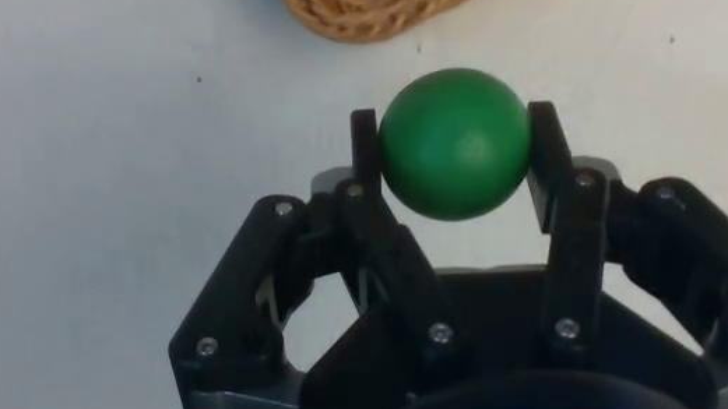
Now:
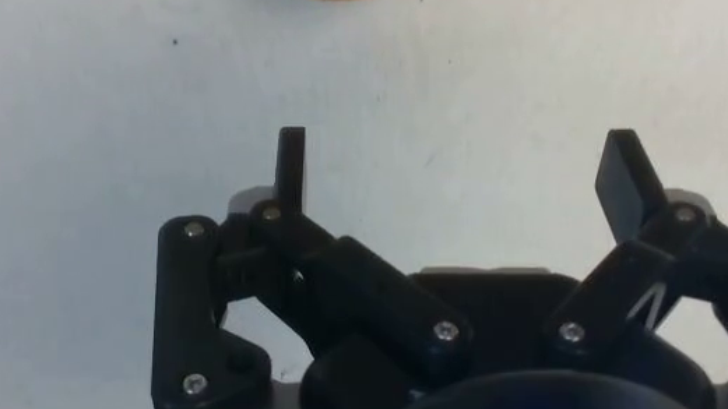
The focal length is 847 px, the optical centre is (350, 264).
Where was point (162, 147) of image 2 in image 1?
[179, 177]
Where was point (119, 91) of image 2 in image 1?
[143, 124]
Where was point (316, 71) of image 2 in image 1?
[323, 112]
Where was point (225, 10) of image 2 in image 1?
[245, 54]
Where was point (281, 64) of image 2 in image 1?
[292, 105]
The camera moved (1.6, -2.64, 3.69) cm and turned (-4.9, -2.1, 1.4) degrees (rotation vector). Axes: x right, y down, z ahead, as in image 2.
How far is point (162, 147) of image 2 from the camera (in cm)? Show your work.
Match in image 1: (179, 177)
Lens distortion: small
Without the rotation = (179, 177) rotated by (4.9, 2.1, -1.4) degrees = (206, 108)
Parallax in x = 206 − 162 = 44 px
Pixels from centre = 206 − 350 = -144 px
Depth = (focal length × move right − pixels from centre × move ahead) ÷ parallax = (847 × 1.6 − (-144) × 3.69) ÷ 44 = (1355.2 − (-531.36)) ÷ 44 = 1886.56 ÷ 44 = 42.9 cm
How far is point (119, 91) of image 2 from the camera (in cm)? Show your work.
Match in image 1: (143, 124)
Lens distortion: small
Without the rotation = (143, 124) rotated by (4.9, 2.1, -1.4) degrees = (168, 55)
Parallax in x = 168 − 119 = 49 px
Pixels from centre = 168 − 350 = -182 px
Depth = (focal length × move right − pixels from centre × move ahead) ÷ parallax = (847 × 1.6 − (-182) × 3.69) ÷ 49 = (1355.2 − (-671.58)) ÷ 49 = 2026.78 ÷ 49 = 41.4 cm
